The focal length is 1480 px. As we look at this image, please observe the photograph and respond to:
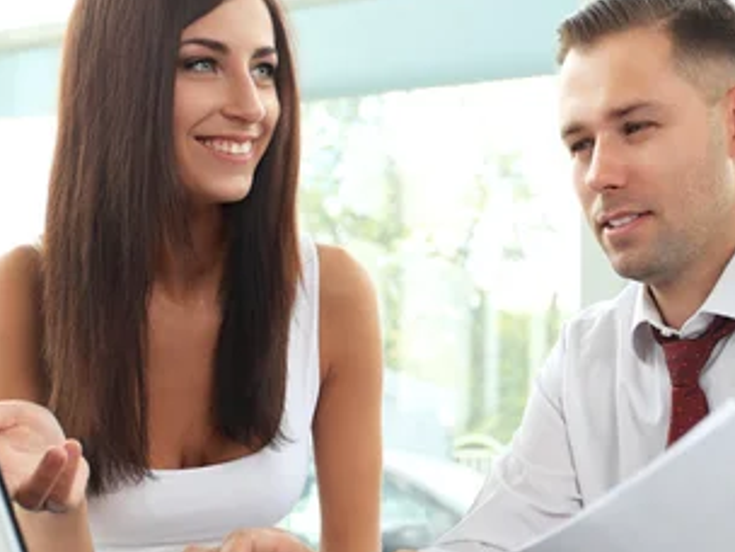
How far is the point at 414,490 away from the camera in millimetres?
4800

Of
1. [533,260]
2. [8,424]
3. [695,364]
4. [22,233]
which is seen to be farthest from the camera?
[22,233]

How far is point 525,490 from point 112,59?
1.06 metres

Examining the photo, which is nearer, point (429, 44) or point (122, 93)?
point (122, 93)

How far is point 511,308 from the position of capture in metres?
4.65

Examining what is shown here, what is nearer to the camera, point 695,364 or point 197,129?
point 695,364

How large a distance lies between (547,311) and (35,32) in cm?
226

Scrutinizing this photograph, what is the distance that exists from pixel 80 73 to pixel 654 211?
1042 millimetres

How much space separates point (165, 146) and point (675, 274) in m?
0.91

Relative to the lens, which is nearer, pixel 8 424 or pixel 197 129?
pixel 8 424

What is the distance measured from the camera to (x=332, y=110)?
5115mm

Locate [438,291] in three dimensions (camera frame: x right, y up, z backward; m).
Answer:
(0.23, -0.05, -4.84)

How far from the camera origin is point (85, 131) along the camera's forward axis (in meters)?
2.48

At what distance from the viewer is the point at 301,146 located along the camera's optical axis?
8.46 feet

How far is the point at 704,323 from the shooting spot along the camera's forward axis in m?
1.86

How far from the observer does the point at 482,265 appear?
4.74 meters

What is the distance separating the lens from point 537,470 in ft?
6.19

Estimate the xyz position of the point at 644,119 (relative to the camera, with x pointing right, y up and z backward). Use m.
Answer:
(0.38, 0.22, -2.05)

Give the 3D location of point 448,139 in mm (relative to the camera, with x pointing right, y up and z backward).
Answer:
(265, 445, -4844)

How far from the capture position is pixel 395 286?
194 inches

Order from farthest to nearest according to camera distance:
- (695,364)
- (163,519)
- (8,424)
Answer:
(163,519), (695,364), (8,424)

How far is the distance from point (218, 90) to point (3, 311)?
19.6 inches

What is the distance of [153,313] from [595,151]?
82 cm
